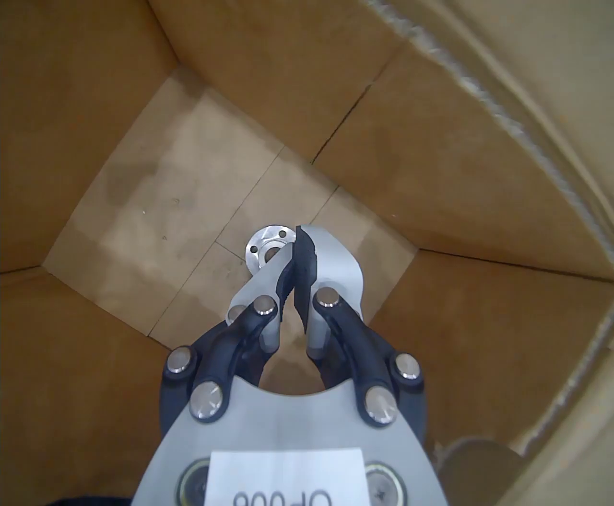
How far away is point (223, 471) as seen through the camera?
45 mm

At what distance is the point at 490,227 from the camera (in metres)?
0.122

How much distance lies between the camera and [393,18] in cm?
6.2

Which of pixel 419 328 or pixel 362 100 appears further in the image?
pixel 419 328

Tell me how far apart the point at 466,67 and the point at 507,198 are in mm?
62

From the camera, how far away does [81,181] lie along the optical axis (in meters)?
0.183

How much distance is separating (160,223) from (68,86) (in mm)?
111

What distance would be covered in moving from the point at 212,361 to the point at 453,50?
0.378 ft

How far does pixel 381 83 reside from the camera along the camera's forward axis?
87 mm

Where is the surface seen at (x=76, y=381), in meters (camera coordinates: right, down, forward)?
(-0.139, 0.086, 0.136)

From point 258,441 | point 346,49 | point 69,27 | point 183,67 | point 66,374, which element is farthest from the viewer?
point 183,67

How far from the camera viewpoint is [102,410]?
13.2cm

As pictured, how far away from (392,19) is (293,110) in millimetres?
92

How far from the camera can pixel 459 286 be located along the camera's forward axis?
16.4 cm

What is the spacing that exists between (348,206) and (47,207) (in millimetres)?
248

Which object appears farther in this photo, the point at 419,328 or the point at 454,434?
the point at 419,328

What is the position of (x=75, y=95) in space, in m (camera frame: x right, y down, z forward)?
(-0.140, -0.095, 0.134)

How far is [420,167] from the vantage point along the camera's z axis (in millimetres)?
118

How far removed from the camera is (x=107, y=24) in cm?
12.1

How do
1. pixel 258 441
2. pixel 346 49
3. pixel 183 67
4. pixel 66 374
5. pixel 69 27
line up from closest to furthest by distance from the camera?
pixel 258 441
pixel 346 49
pixel 69 27
pixel 66 374
pixel 183 67

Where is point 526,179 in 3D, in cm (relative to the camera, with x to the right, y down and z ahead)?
(8.7, -2.5, 8.1)

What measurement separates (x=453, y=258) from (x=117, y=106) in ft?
0.958

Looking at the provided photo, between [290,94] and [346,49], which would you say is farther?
[290,94]
